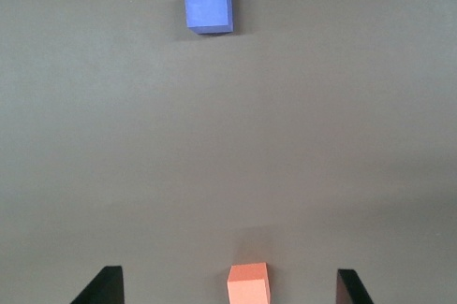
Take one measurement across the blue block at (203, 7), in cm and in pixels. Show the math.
Physical size ≈ 6.5 cm
Opposite edges: (185, 9), (231, 6)
Size in the image = √((231 - 185)² + (9 - 6)²) = 46 px
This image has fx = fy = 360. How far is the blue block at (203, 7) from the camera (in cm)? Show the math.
Depth = focal length × physical size / size in the image = 360 × 6.5 / 46 = 50.9 cm
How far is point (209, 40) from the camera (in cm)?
57.4
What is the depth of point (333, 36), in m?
0.564
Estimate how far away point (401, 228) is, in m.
0.605
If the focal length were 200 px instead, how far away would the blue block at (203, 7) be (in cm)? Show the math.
Depth = focal length × physical size / size in the image = 200 × 6.5 / 46 = 28.3 cm
